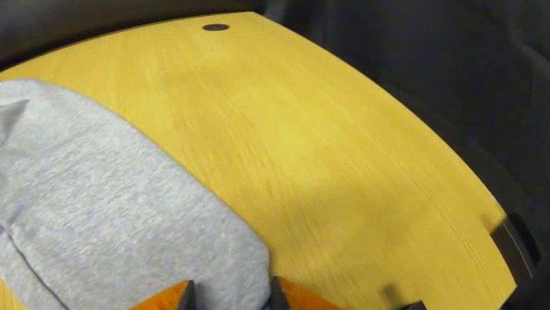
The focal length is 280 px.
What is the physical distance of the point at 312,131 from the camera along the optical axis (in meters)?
0.26

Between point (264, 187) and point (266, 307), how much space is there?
100 mm

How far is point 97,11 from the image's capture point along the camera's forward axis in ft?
1.49

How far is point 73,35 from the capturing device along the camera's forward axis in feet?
1.52

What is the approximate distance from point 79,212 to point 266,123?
0.19 metres

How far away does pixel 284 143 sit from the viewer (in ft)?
0.80

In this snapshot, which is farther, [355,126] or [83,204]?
[355,126]

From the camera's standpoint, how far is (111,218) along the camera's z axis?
0.16 m

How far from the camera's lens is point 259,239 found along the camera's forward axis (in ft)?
0.55

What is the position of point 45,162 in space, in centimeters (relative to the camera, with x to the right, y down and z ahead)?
(-21.3, 0.4, 18.6)

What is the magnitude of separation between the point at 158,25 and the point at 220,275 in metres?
0.61

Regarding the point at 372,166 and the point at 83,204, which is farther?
the point at 372,166

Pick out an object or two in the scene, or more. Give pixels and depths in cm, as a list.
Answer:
- light grey knit sweatshirt [93,208]: 16.3 cm

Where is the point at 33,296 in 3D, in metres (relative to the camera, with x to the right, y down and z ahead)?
(-0.154, 0.105, 0.099)

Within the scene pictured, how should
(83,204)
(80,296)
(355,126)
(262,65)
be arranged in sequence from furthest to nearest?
(262,65), (355,126), (83,204), (80,296)

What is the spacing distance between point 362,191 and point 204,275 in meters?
0.14

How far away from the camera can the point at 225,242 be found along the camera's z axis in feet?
0.53

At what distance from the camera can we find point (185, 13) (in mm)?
588
